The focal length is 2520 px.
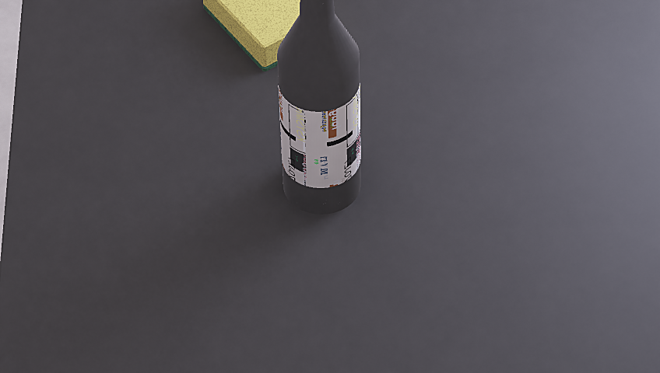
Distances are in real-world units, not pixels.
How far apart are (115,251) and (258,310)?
0.156 metres

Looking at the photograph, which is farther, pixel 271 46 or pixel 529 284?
pixel 271 46

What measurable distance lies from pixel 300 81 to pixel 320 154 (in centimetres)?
9.8

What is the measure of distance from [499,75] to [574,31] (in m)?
0.100

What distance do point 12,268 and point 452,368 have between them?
43.3 centimetres

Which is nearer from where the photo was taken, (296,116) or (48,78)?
(296,116)

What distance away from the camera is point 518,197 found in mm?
2441

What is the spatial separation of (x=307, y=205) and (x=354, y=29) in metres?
0.247

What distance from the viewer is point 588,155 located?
2.474 metres

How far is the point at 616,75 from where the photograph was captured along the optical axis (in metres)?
2.541

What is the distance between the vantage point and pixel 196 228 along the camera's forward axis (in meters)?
2.423

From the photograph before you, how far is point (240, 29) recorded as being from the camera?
8.370 feet

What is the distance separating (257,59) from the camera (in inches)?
100.37

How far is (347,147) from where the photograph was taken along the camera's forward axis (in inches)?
93.33

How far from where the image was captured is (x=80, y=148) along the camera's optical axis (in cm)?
249.1

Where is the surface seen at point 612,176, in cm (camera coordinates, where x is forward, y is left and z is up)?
(245.6, -27.6, 0.9)

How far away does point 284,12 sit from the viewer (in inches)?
100.49

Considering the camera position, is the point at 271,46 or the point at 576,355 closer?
the point at 576,355

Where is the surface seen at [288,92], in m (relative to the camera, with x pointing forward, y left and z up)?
(2.315, 0.038, 0.086)

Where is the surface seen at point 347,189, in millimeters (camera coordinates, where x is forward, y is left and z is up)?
(2418, -17, -3)

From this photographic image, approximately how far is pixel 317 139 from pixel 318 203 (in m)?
0.094
